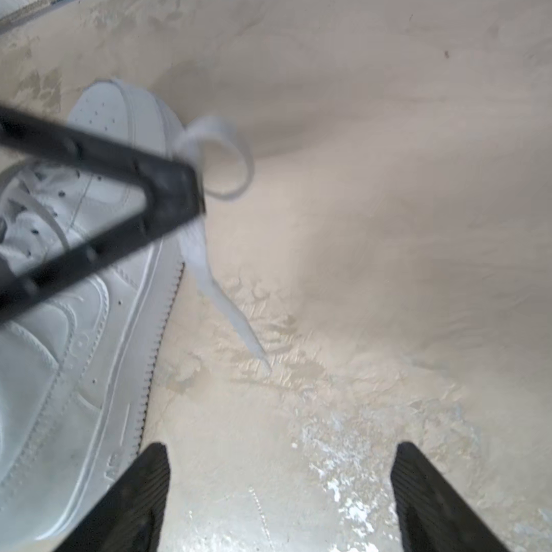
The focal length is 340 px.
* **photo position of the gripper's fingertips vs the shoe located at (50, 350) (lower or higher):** lower
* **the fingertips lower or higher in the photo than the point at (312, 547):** higher
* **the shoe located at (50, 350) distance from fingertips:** 14 cm
